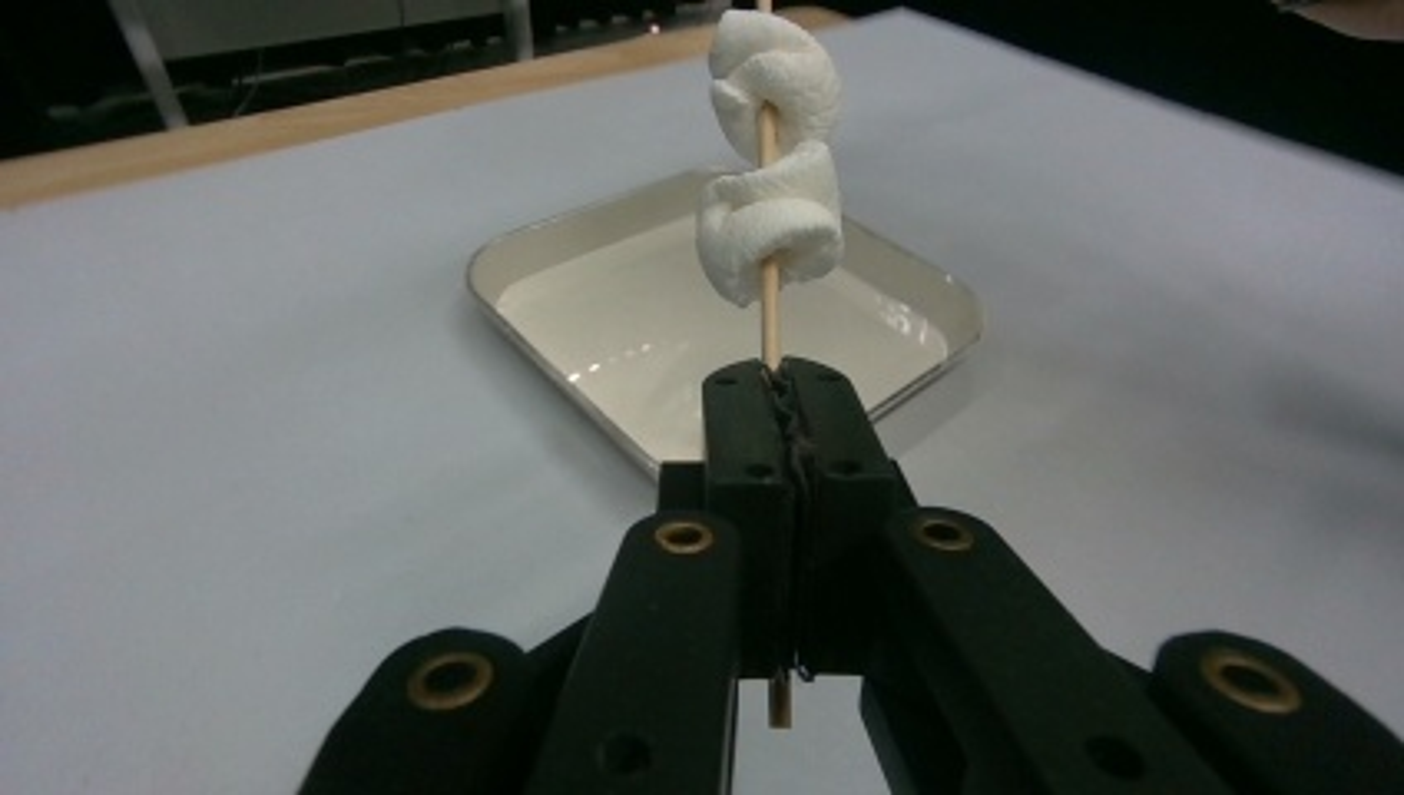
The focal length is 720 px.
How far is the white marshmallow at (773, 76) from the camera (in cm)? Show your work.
Physical size ≈ 2.8 cm
Edge pixels: (714, 96), (830, 58)
Apparent size = √((830 - 714)² + (96 - 58)²) = 122 px
Distance = focal length · physical size / apparent size = 720 · 2.8 / 122 = 16.5 cm
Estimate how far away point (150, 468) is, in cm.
21.2
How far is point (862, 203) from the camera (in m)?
0.356
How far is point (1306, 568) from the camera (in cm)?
21.4
